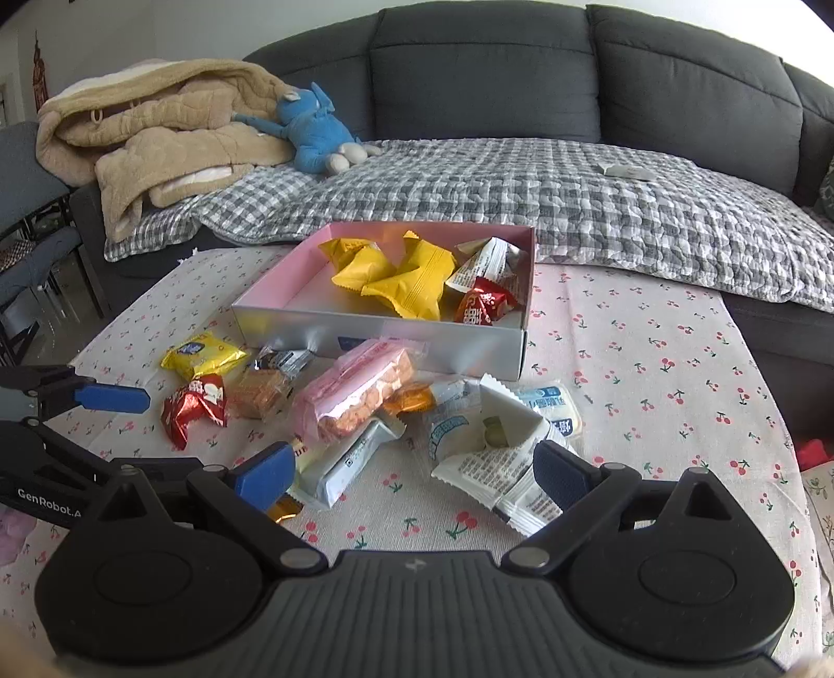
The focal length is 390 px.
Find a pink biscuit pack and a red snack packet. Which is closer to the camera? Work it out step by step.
Pink biscuit pack: pixel (343, 399), depth ≈ 21.8 cm
Red snack packet: pixel (201, 399), depth ≈ 26.2 cm
Comparison: 21.8 < 26.2
Closer: pink biscuit pack
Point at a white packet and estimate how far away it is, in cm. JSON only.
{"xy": [551, 401], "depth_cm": 22.5}
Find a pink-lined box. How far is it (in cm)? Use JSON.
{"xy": [322, 328], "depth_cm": 29.3}
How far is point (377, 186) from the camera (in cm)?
50.7
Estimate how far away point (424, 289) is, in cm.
30.6
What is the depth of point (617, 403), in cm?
24.4
